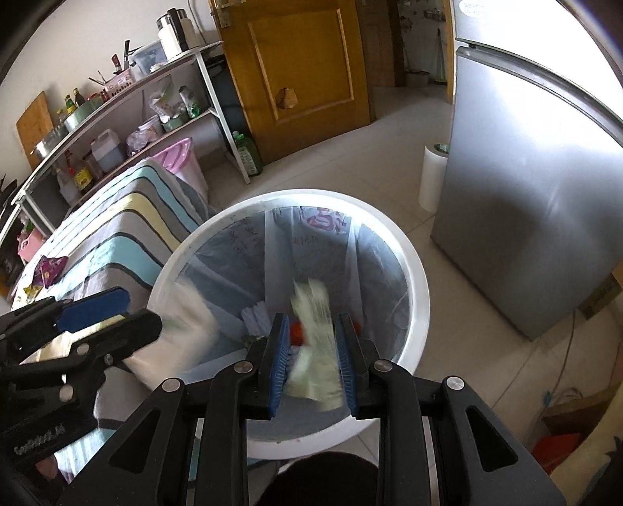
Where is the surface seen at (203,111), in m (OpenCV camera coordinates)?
(-0.560, -0.796, 0.993)

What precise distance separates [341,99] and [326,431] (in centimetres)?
144.9

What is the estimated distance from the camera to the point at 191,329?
0.220m

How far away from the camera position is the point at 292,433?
0.395 feet

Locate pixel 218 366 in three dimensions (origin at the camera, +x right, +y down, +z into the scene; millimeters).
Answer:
(-100, 114, 232)

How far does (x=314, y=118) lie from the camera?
3.744ft

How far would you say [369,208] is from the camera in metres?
0.206

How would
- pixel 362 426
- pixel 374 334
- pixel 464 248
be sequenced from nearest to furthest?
pixel 362 426, pixel 374 334, pixel 464 248

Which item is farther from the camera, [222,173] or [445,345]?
[222,173]

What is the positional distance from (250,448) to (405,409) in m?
0.106

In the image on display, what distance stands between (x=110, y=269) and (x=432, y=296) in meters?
0.707

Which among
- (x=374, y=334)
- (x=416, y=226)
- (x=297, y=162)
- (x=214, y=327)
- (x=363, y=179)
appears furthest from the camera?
(x=297, y=162)

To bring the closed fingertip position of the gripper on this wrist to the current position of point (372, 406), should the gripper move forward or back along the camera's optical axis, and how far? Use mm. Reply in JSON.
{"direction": "back", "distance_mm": 65}

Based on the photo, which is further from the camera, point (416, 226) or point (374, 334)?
point (416, 226)

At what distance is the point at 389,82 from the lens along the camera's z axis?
6.341 feet

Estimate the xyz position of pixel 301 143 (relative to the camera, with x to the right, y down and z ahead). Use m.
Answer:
(-0.046, -0.652, 1.212)

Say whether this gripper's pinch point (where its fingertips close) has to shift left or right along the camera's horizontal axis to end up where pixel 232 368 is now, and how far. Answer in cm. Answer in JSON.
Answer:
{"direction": "left", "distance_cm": 2.8}

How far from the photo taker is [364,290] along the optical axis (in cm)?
27.1

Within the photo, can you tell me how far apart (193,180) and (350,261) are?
2.921 ft

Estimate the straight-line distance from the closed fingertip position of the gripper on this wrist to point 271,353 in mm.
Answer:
46

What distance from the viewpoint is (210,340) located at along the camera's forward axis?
0.796ft

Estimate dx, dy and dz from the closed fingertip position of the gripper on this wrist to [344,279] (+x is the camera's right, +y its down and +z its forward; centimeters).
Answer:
(4.0, -1.6, 15.8)

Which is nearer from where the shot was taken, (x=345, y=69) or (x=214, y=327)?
(x=214, y=327)

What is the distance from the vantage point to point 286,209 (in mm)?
252

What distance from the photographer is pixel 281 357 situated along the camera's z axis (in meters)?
0.088

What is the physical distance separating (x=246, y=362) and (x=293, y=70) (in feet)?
4.189

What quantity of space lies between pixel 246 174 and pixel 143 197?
0.873 meters
